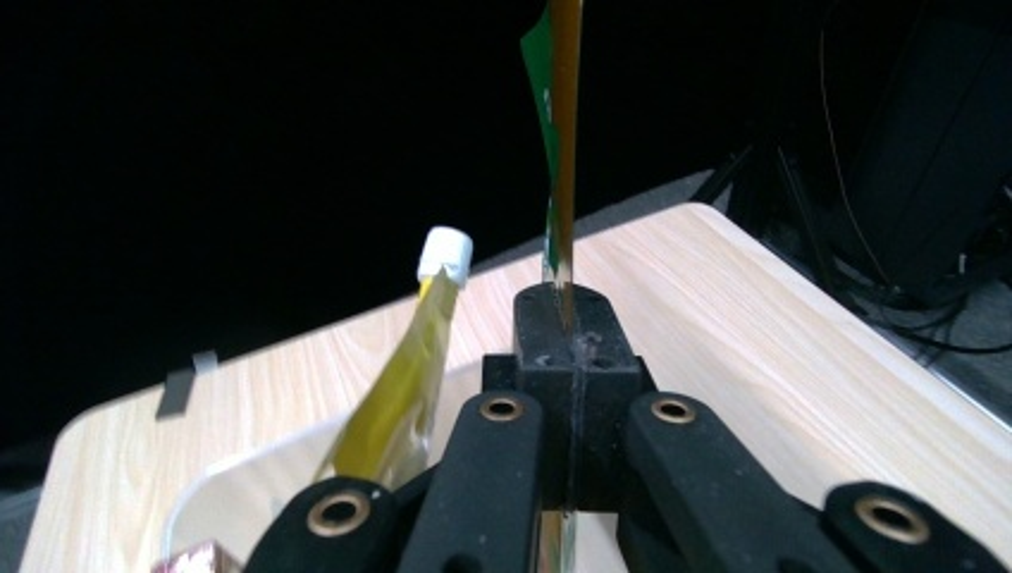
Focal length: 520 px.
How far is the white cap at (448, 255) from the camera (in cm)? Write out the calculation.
Actual size ≈ 1.9 cm
Opposite edges: (424, 250), (468, 260)
Apparent size = √((468 − 424)² + (260 − 250)²) = 45 px
Depth = focal length × actual size ÷ apparent size = 520 × 1.9 ÷ 45 = 22.0 cm
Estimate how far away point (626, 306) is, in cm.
44.0
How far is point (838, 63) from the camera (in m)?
1.121
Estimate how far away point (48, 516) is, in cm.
35.0
